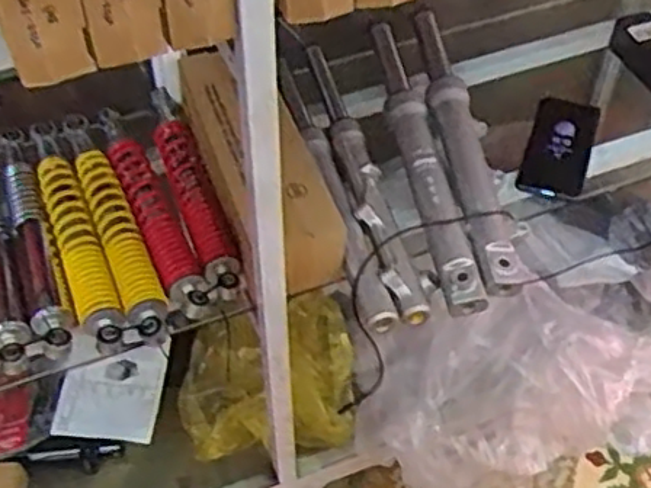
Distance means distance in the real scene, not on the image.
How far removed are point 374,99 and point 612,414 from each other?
1.707 ft

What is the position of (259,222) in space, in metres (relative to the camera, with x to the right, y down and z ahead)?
(-0.061, -0.019, 0.761)

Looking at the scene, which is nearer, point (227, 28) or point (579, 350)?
point (227, 28)

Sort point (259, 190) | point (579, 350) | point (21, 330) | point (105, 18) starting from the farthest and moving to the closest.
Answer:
point (579, 350)
point (21, 330)
point (259, 190)
point (105, 18)

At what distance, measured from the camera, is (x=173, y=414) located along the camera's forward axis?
1.201 metres

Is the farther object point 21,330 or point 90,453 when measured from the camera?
point 90,453

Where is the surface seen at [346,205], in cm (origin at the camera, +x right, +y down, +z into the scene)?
(2.5, -4.5, 98.2)

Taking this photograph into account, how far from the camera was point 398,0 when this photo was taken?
2.036ft

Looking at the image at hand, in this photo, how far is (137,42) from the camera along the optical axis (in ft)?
1.867

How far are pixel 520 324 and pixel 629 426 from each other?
25.2 centimetres

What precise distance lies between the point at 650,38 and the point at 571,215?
0.822ft

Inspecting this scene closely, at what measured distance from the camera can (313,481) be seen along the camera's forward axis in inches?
45.96

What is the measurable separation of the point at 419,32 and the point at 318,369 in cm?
50.0

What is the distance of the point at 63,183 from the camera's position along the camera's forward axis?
95.0cm

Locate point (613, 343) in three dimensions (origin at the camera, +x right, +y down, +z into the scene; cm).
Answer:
(39.7, 13.7, 116.7)

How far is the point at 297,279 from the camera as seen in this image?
0.877 metres

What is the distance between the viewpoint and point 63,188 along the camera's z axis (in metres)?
0.949

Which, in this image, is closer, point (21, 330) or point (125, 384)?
point (21, 330)

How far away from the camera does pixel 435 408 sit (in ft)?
3.709

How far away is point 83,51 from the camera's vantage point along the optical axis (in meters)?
0.561

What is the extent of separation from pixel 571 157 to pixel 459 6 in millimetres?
316

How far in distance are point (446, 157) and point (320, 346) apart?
378 mm

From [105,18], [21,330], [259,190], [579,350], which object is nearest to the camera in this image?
[105,18]
